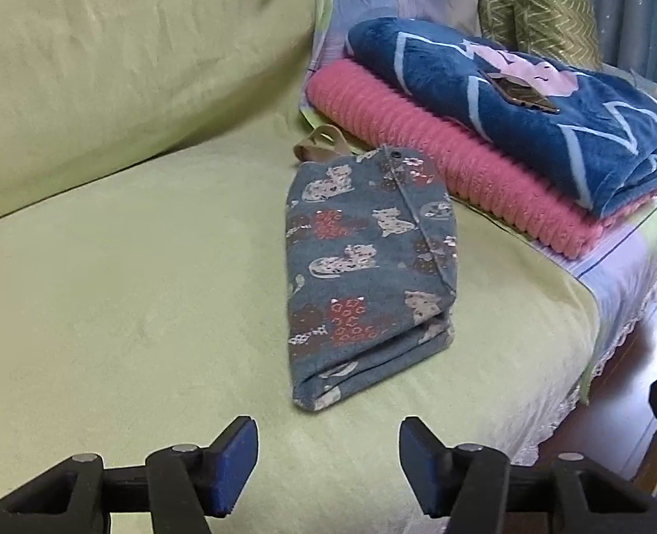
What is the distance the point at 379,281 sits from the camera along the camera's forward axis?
0.348 metres

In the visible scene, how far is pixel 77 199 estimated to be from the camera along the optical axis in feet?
1.742

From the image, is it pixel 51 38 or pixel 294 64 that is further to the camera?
pixel 294 64

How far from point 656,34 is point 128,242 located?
4.505ft

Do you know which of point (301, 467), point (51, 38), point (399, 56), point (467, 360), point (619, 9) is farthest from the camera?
point (619, 9)

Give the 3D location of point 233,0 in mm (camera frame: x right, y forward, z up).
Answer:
(-135, 574, 388)

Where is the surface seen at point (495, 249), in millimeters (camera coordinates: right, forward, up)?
(190, 505, 23)

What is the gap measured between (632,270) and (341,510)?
51.6cm

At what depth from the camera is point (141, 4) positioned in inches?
19.81

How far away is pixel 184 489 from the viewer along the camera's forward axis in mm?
79

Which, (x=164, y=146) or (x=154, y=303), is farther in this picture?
(x=164, y=146)

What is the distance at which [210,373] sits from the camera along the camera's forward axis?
1.015 feet

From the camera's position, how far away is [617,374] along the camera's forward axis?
0.871m

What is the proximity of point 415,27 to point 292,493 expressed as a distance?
2.271 ft

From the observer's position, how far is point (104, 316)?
0.349m

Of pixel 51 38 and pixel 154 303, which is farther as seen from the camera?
pixel 51 38

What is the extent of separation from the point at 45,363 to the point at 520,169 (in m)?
0.518

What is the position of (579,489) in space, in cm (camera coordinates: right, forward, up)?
(4.9, 7.2, -4.2)

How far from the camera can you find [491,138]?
1.689 ft

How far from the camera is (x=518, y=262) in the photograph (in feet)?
1.603

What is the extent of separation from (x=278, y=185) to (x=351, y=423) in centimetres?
34.4

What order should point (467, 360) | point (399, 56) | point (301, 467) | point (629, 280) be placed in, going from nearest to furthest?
point (301, 467) < point (467, 360) < point (629, 280) < point (399, 56)

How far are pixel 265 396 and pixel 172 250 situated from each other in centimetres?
20.3
